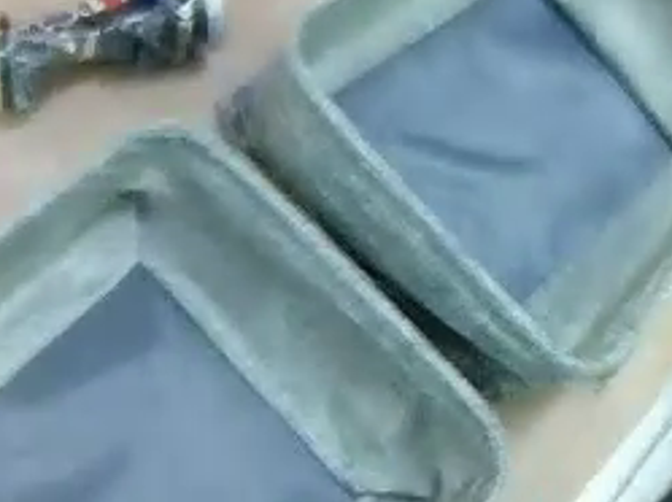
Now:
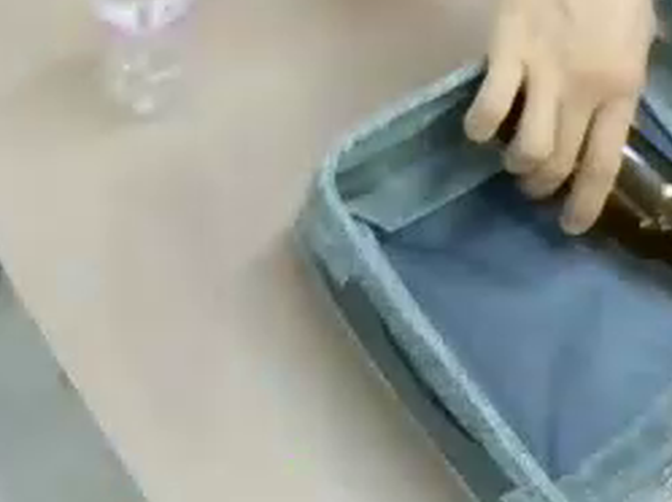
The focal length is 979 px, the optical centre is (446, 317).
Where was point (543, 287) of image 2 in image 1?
out of view
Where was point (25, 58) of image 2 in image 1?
out of view
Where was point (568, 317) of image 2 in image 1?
out of view
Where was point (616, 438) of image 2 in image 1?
out of view
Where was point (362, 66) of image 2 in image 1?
out of view
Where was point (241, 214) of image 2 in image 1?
out of view
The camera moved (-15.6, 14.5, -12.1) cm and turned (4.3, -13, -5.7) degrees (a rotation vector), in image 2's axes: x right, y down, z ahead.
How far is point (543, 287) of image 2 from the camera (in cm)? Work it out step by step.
In image 1: out of view, so can't triangulate
Estimated depth ~ 53.8 cm
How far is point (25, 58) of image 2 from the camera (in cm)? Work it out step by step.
In image 1: out of view, so can't triangulate
Estimated depth ~ 52.4 cm
